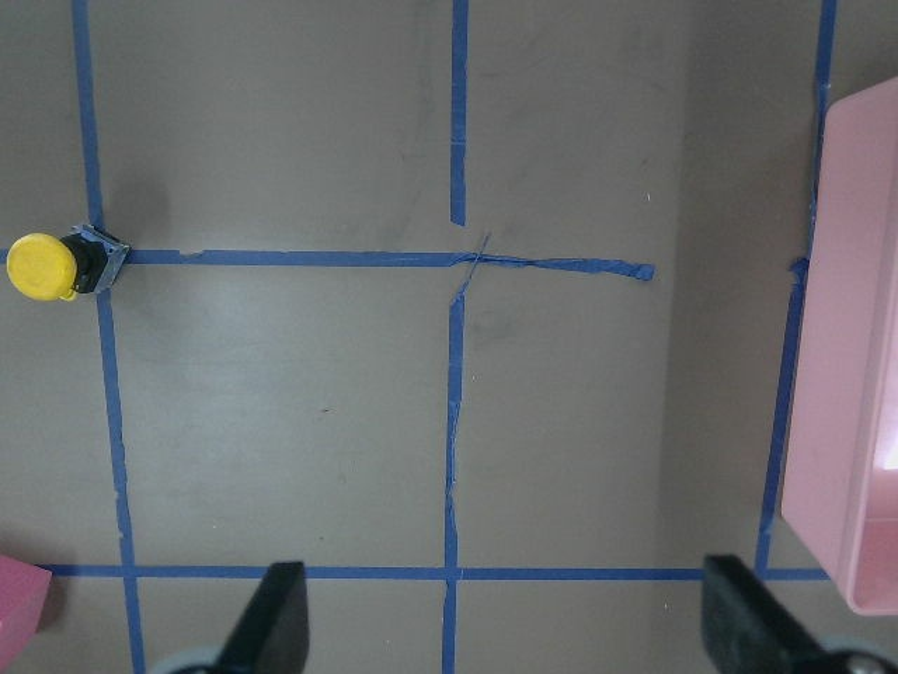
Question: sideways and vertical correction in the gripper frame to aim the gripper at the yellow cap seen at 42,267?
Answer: left 246 mm; up 77 mm

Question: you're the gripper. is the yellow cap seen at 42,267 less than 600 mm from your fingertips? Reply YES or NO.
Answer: YES

